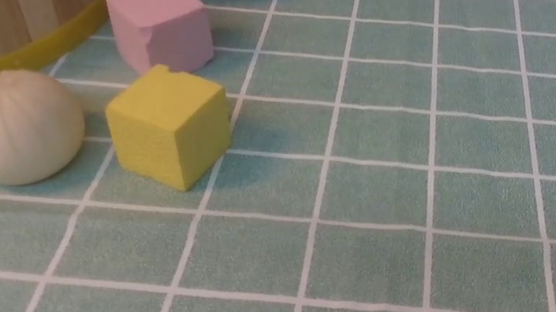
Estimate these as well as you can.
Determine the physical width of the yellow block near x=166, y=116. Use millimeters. 53
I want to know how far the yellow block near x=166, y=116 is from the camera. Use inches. 11.5
